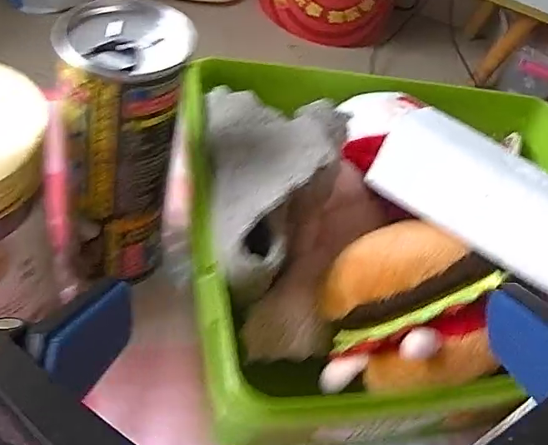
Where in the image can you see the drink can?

x=119, y=135

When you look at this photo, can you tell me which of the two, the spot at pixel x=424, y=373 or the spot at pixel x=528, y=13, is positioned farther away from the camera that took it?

spot at pixel x=528, y=13

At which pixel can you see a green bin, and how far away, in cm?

x=223, y=318, 22.7 cm

